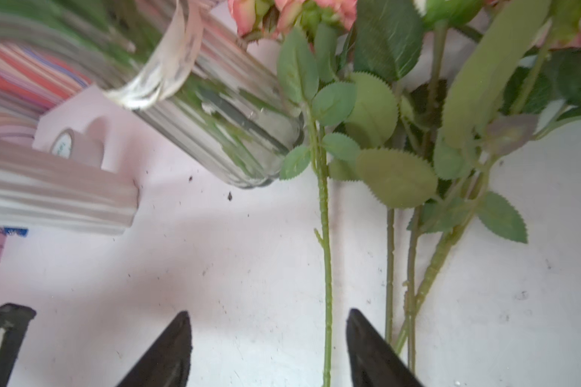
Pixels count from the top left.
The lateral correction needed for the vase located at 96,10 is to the left.
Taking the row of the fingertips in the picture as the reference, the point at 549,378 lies below it.
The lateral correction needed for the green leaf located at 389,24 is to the right.
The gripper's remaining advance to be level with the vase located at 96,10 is 6.4cm.
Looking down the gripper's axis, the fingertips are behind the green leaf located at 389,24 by 11.2cm.
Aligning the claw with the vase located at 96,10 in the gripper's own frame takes 7.6cm to the left and 10.0cm up.
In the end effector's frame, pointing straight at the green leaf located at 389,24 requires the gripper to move up.
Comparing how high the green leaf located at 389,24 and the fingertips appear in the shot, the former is higher.
